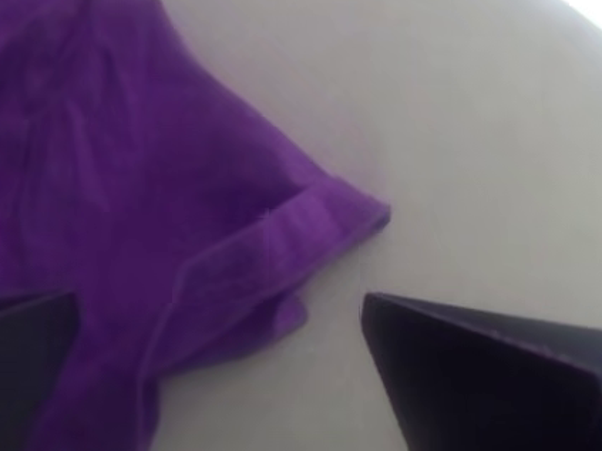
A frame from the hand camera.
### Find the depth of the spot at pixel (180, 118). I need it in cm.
About 16.5 cm.

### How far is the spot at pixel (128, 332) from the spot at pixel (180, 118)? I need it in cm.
roughly 7.6 cm

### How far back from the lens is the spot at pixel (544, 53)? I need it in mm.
I'd say 178 mm.

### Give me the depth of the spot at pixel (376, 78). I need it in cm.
It's about 17.9 cm away.

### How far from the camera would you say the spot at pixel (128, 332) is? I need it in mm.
It's about 147 mm away.

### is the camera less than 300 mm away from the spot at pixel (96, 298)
Yes

